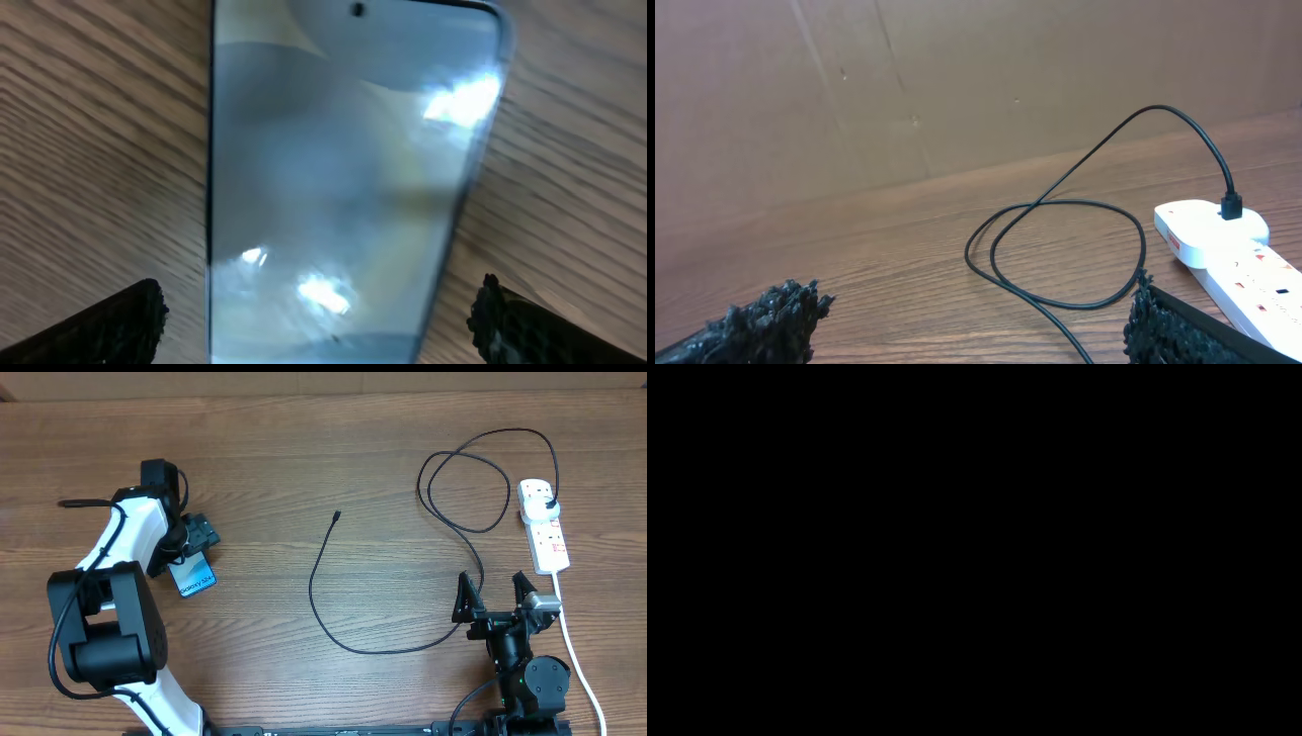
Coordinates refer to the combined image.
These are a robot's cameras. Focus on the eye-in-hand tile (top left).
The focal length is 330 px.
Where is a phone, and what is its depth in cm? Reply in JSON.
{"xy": [344, 182], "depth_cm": 9.7}
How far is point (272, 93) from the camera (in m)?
0.09
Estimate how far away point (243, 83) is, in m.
0.09
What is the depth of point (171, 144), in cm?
10.5
